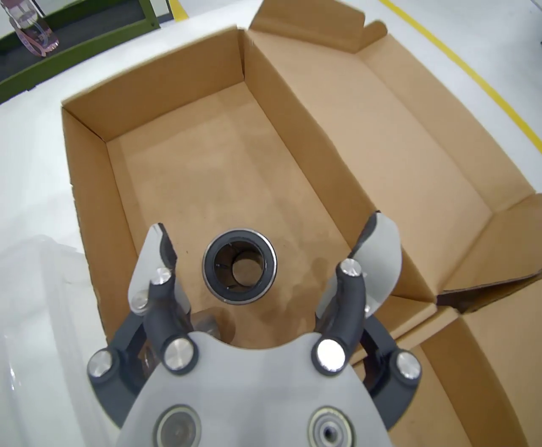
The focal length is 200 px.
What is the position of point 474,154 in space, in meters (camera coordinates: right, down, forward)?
(0.259, -0.074, 0.224)

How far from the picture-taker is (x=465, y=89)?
3.099 feet

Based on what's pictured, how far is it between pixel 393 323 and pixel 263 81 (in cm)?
25.0

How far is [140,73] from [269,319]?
11.03 inches

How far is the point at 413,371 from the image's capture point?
62 mm

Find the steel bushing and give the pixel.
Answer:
(222, 271)

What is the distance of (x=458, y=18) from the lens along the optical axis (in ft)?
3.666

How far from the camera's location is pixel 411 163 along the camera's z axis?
18.8 cm

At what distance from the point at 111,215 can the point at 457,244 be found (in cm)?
30.9

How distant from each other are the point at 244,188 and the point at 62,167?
0.244m

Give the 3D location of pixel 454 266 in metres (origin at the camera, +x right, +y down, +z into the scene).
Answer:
(0.138, 0.037, 0.135)

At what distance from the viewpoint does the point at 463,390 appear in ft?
0.446

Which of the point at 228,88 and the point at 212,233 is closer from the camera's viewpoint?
the point at 212,233

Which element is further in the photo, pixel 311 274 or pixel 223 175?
pixel 223 175

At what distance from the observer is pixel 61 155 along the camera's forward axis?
0.254 meters

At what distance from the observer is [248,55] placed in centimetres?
22.1

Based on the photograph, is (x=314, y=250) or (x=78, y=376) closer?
(x=78, y=376)

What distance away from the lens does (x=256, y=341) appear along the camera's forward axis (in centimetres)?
17.8
